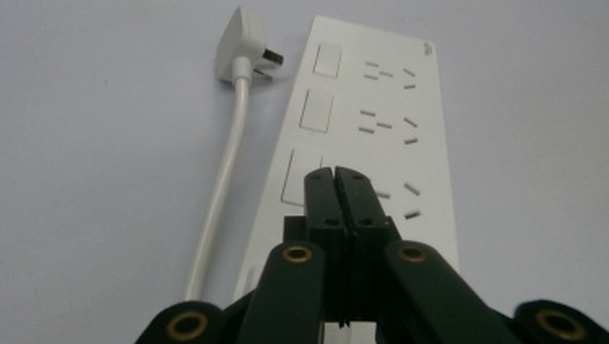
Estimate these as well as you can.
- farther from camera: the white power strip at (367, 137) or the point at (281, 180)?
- The white power strip at (367, 137).
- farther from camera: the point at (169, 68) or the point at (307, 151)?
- The point at (169, 68).
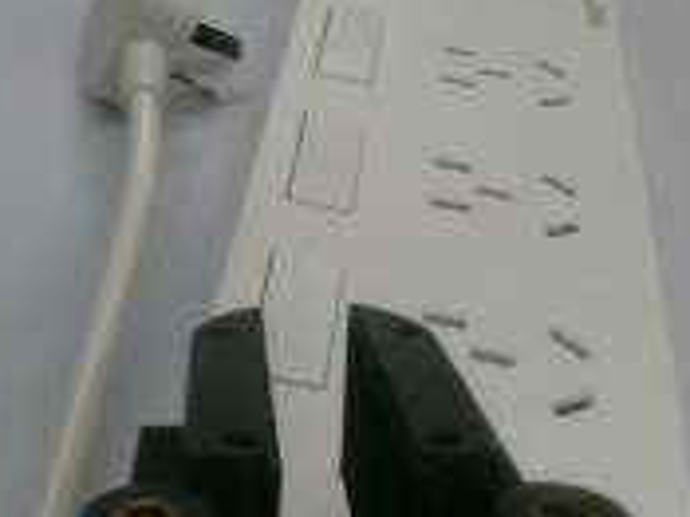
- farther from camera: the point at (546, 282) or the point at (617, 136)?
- The point at (617, 136).
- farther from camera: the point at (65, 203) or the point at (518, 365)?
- The point at (65, 203).
